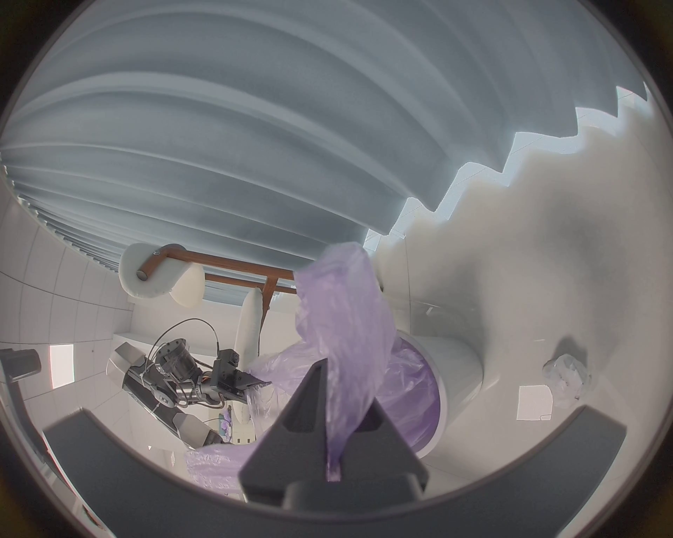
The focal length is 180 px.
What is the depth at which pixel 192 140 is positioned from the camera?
308mm

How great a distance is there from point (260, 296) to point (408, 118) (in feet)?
1.914

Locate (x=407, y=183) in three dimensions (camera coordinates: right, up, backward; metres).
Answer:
(0.174, 0.211, -0.399)

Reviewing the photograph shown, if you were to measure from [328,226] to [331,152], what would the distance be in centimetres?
28.7

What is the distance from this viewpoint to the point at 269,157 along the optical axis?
1.291ft

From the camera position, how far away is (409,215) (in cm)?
60.7

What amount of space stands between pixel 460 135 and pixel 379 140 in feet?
0.630

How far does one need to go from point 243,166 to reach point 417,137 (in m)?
0.427

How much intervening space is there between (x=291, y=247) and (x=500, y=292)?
30.31 inches

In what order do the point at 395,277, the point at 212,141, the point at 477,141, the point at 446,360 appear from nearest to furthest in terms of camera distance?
1. the point at 446,360
2. the point at 477,141
3. the point at 212,141
4. the point at 395,277

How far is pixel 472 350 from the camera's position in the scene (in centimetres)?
33.1

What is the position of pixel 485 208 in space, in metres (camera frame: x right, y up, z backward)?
(0.387, 0.160, -0.370)

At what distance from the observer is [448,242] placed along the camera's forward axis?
18.13 inches

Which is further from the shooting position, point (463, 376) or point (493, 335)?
point (493, 335)

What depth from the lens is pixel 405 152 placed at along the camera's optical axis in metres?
0.355

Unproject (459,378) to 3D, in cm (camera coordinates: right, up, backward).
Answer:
(19.2, -16.7, -22.0)

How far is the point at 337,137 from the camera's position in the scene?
29.7cm

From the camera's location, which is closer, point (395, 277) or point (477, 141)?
point (477, 141)

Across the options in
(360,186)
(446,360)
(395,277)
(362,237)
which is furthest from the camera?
(362,237)

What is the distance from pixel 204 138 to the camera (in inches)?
12.42

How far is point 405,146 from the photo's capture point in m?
0.349

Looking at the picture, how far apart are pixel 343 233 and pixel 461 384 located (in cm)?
61.3

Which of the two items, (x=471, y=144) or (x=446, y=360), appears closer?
(x=446, y=360)
